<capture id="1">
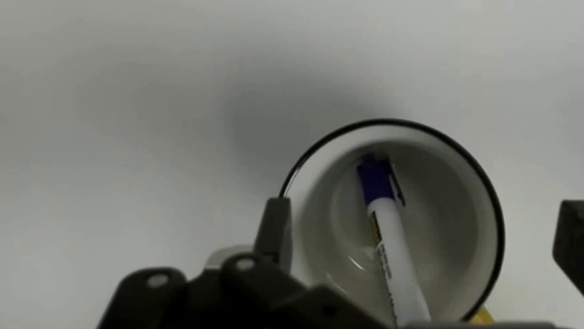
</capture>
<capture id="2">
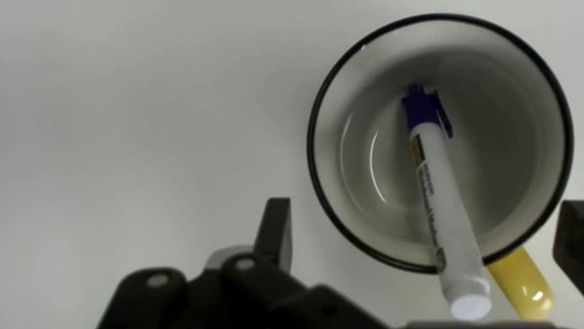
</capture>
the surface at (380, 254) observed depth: 18 cm
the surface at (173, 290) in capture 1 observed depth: 11 cm
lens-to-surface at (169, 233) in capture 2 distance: 30 cm
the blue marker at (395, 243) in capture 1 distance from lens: 22 cm
